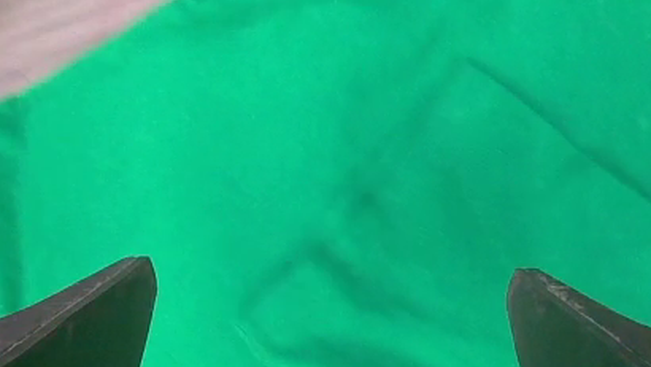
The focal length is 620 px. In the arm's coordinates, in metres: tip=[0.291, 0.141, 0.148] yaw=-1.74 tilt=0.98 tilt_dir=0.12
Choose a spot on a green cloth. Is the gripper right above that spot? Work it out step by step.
Green cloth: at (458, 57)
Going straight down, the gripper lands at: (447, 263)
Offset right in the image ≈ 0.005 m
Offset up in the image ≈ 0.089 m
Image right, in the arm's axes = (cos(yaw), sin(yaw)) = (cos(-1.74), sin(-1.74)) = (-0.168, -0.986)
Image up, in the arm's axes = (-sin(yaw), cos(yaw)) = (0.986, -0.168)
Move = offset right × image right + offset up × image up = 0.005 × (-0.168, -0.986) + 0.089 × (0.986, -0.168) = (0.087, -0.020) m
Goal = tip + move = (0.291, 0.141) + (0.087, -0.020) = (0.378, 0.121) m
Distance to move = √(0.087² + (-0.020)²) = 0.089 m
Lined up (within 0.02 m)? 0.089 ≥ 0.02, so no
